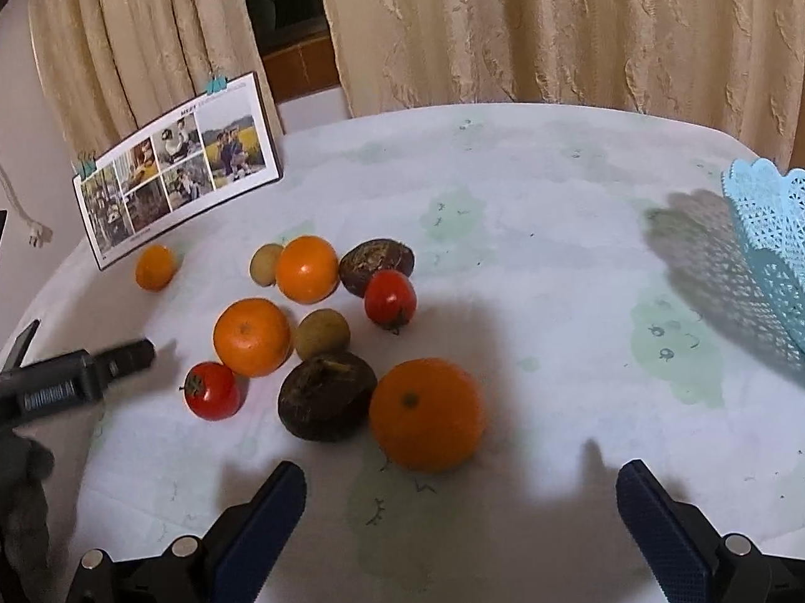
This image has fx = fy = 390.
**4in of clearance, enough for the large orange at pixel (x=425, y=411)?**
Yep

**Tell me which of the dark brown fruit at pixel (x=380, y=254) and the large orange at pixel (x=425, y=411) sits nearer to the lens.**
That's the large orange.

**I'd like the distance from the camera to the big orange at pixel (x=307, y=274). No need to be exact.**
That's 8in.

